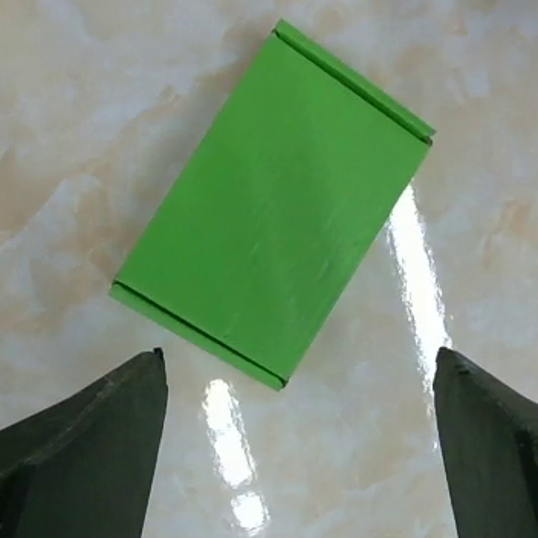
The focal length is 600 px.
Would you say the bright green paper box is wider than 20 centimetres?
No
From the image, estimate how long the bright green paper box really is. Round it. Write numbers in words.
Thirteen centimetres
